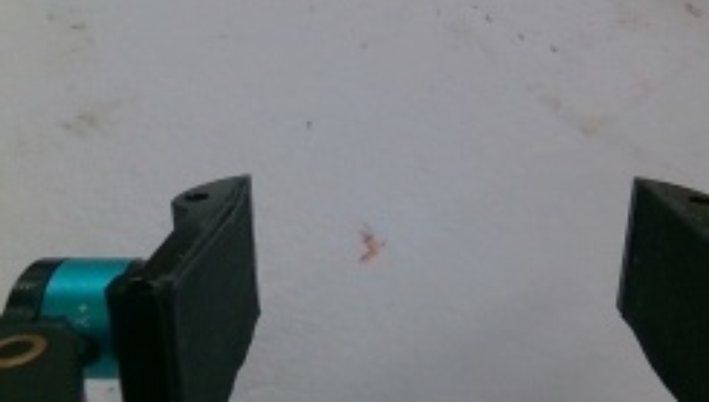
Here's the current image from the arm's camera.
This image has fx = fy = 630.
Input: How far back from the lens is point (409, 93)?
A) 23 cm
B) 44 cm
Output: A)
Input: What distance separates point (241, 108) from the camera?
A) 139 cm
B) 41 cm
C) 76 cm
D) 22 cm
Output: D)
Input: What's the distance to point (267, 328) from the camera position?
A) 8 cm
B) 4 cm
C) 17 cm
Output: C)
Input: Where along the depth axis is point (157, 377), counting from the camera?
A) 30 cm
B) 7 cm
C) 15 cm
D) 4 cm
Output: B)
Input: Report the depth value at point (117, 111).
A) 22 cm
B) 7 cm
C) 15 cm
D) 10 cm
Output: A)
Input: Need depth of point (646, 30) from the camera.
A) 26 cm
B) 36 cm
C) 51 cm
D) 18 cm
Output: A)
